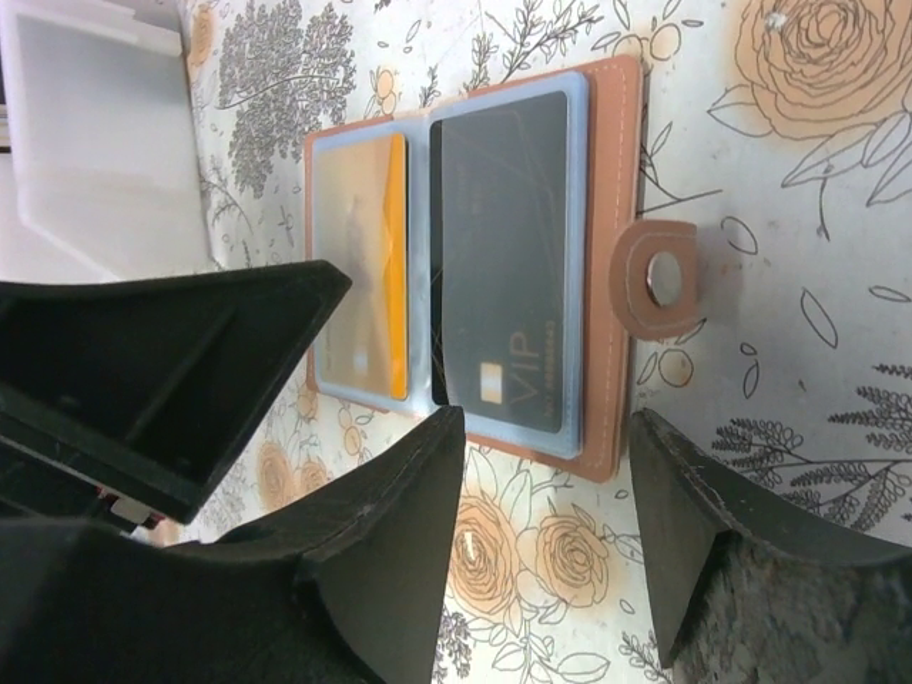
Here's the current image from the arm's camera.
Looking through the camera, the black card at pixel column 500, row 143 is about 0.164 meters away.
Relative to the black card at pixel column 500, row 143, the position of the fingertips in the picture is lower.
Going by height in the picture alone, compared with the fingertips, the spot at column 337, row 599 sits lower.
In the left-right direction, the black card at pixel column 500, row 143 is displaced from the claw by 0.012 meters left.
